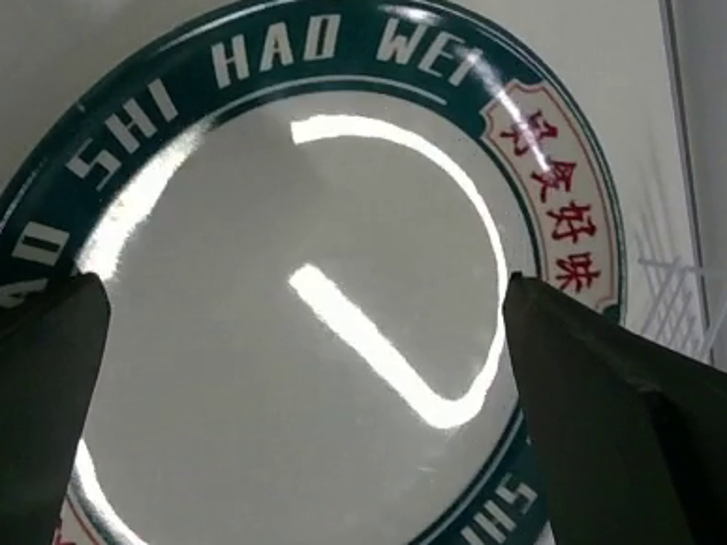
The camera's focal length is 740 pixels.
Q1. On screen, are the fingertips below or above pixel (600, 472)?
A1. above

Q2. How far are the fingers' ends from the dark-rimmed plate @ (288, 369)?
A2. 58 mm

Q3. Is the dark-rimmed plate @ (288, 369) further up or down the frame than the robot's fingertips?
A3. down

